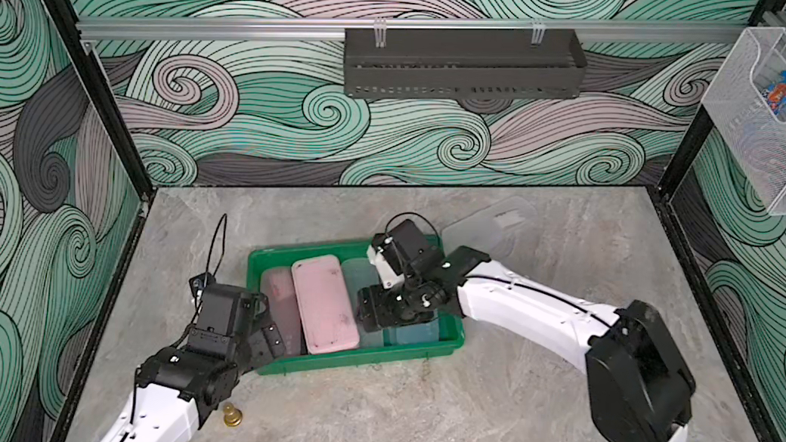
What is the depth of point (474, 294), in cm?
63.5
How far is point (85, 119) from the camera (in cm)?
104.6
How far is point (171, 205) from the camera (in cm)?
120.9
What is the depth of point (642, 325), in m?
0.525
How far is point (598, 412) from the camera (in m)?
0.543
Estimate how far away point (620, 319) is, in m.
0.540
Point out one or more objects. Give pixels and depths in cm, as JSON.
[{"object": "blue red item in bin", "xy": [778, 95], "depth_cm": 85.6}]
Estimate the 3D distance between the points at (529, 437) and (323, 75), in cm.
74.9
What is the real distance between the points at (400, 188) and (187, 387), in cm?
78.3
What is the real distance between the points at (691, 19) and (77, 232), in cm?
117.7
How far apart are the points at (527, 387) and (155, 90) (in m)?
0.898
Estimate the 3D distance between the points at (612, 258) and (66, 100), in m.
1.081
